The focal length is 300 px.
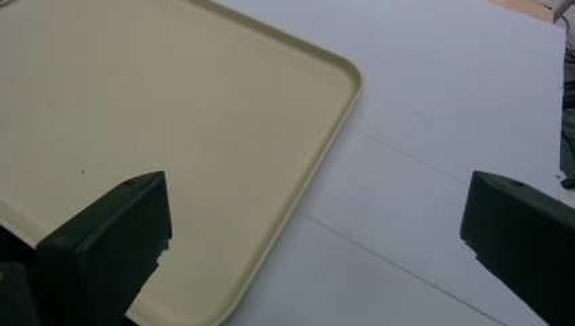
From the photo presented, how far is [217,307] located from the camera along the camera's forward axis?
0.587 ft

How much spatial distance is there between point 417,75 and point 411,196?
0.460ft

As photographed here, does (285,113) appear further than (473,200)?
Yes

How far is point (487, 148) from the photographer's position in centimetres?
26.3

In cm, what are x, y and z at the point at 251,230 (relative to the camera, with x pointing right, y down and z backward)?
(-2.5, 4.7, -20.5)

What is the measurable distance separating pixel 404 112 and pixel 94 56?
296mm

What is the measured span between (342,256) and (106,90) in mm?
240

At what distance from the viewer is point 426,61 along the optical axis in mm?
315

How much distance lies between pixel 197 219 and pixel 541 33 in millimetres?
455

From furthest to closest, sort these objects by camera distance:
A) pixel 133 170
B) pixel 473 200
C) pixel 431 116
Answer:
pixel 431 116 > pixel 133 170 > pixel 473 200

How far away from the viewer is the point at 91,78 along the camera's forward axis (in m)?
0.26

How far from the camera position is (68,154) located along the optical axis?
0.728ft

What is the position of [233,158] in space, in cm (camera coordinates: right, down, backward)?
(-4.2, -0.3, -23.4)

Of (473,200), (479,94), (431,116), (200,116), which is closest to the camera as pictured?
(473,200)

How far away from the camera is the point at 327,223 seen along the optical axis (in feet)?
0.70

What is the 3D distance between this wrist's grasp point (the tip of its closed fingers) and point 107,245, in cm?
7.0

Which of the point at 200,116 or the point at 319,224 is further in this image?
the point at 200,116

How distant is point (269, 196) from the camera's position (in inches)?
8.65

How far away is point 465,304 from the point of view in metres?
0.20

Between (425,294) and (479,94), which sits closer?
(425,294)

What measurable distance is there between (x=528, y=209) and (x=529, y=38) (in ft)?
1.32

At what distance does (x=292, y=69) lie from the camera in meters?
0.29

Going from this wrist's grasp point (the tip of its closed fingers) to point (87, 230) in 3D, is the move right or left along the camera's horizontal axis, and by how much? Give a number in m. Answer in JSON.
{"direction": "left", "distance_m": 0.049}

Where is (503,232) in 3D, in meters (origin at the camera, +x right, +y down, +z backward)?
(0.058, 0.019, -0.078)

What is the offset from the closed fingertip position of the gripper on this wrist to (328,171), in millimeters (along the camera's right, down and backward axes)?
(24, 1, -123)

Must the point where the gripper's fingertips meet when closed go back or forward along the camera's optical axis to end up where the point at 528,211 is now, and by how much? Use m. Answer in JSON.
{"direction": "back", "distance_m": 0.041}

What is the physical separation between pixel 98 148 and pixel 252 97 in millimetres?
131
